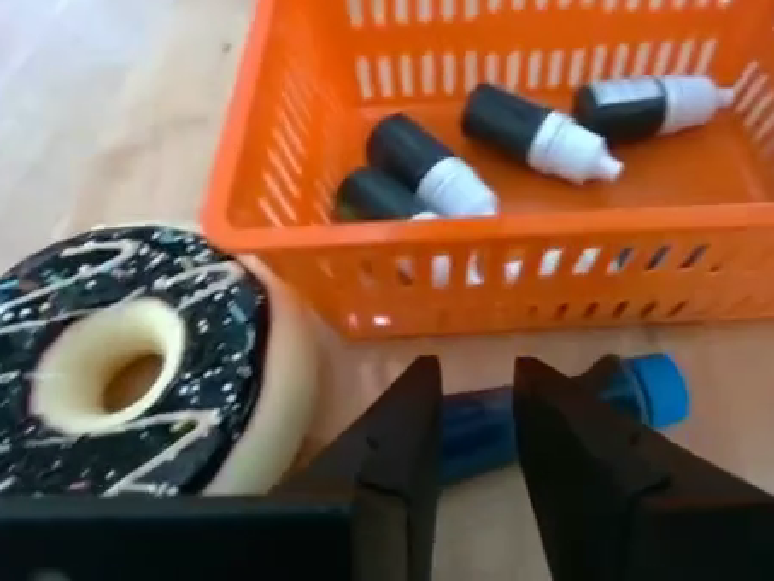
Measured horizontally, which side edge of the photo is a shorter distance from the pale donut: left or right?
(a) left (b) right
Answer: a
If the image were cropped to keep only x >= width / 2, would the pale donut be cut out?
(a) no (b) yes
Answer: b
